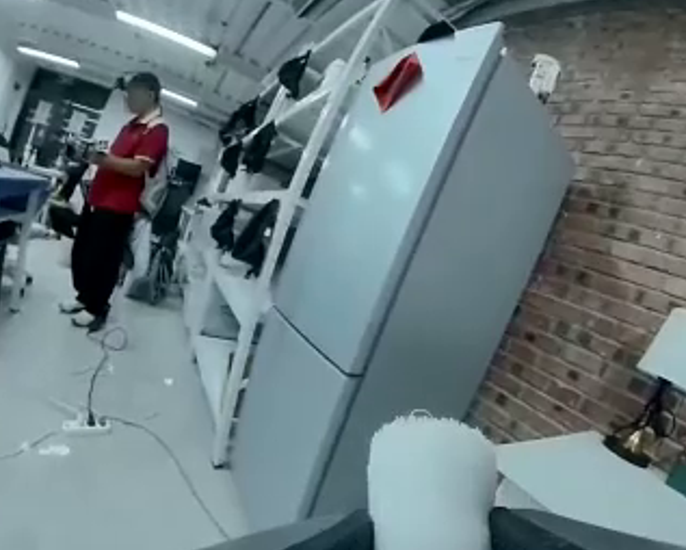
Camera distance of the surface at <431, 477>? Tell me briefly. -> About 7.6 cm from the camera.
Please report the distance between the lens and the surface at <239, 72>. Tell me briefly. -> About 410.0 cm from the camera.
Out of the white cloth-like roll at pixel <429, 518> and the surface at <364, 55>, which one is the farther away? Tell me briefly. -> The surface at <364, 55>, I'd say.
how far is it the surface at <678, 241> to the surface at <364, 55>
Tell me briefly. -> Approximately 117.7 cm.
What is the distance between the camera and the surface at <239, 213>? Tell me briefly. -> Somewhere near 182.7 cm.
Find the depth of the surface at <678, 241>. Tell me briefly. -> I'd estimate 65.7 cm.
